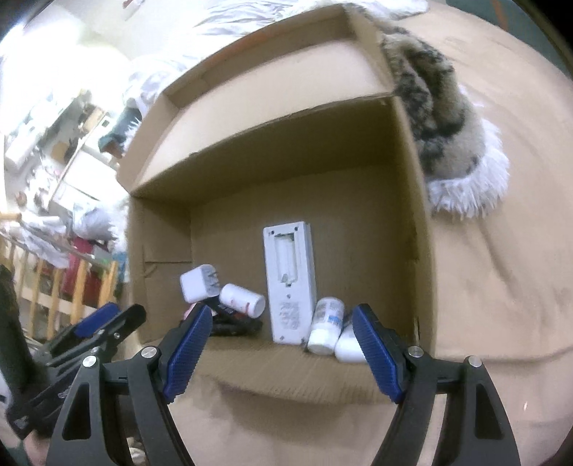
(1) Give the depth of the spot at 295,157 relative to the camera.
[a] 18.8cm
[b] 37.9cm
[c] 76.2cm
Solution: a
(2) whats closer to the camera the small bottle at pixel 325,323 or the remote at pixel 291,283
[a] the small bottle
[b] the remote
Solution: a
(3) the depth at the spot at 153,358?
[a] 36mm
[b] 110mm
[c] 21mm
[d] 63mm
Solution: d
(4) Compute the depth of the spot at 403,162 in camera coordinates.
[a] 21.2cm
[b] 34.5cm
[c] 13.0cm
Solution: c
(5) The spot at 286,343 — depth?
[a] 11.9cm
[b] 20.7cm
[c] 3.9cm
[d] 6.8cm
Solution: b
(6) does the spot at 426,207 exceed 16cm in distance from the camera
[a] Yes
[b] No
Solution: b
